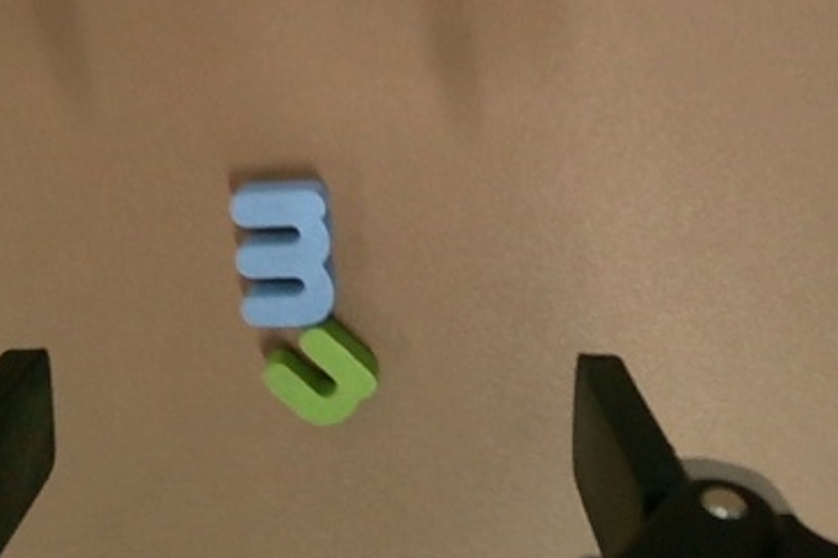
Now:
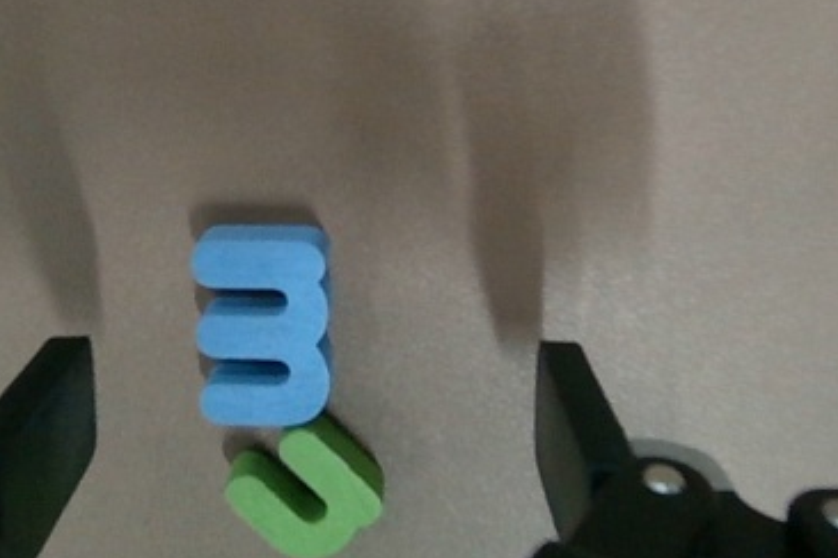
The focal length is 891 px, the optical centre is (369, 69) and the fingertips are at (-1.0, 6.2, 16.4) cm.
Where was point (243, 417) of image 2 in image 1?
[273, 320]
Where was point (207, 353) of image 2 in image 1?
[245, 275]
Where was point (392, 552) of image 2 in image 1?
[387, 419]
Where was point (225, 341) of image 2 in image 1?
[258, 266]
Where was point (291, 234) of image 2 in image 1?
[301, 187]
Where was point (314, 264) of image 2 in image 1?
[318, 207]
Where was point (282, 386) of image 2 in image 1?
[299, 297]
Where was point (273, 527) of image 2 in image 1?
[298, 400]
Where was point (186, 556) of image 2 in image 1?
[237, 428]
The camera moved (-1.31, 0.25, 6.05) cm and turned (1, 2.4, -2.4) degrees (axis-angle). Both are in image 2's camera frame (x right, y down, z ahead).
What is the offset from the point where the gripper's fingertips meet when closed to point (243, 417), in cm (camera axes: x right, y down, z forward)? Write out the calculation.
Same point in image 1: (273, 320)
Lens distortion: small
Corrected for the turn = (273, 320) rotated by (-1, -2.4, 2.4) degrees = (224, 333)
Shift in y = 333 - 417 = -84 px
Pixels from centre = 333 - 69 = 264 px
Depth = (focal length * move down - pixels from centre * move ahead) / shift = (891 * 0.25 - 264 * 6.05) / (-84) = (222.75 - 1597.2) / (-84) = -1374.45 / (-84) = 16.4 cm
Right of the camera = (x - centre x) * depth / focal length = (243 - 369) * 16.4 / 891 = -2.3 cm
Down from the camera = (y - centre y) * depth / focal length = (417 - 69) * 16.4 / 891 = 6.4 cm
Offset = (right, down, depth) - fingertips = (-2.3, 6.4, 16.4) - (-1.0, 6.2, 16.4) = (-1.3, 0.2, 0.0) cm
Between the fingers? yes
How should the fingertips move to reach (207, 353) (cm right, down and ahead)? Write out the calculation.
Same point in image 1: (245, 275)
Lens distortion: small
Corrected for the turn = (245, 275) rotated by (-1, -2.4, 2.4) degrees = (197, 287)
Shift in y = 287 - 353 = -66 px
Pixels from centre = 287 - 69 = 218 px
Depth = (focal length * move down - pixels from centre * move ahead) / shift = (891 * 0.25 - 218 * 6.05) / (-66) = (222.75 - 1318.9) / (-66) = -1096.15 / (-66) = 16.6 cm
Right of the camera = (x - centre x) * depth / focal length = (207 - 369) * 16.6 / 891 = -3.0 cm
Down from the camera = (y - centre y) * depth / focal length = (353 - 69) * 16.6 / 891 = 5.3 cm
Offset = (right, down, depth) - fingertips = (-3.0, 5.3, 16.6) - (-1.0, 6.2, 16.4) = (-2.0, -0.9, 0.2) cm
Between the fingers? maybe
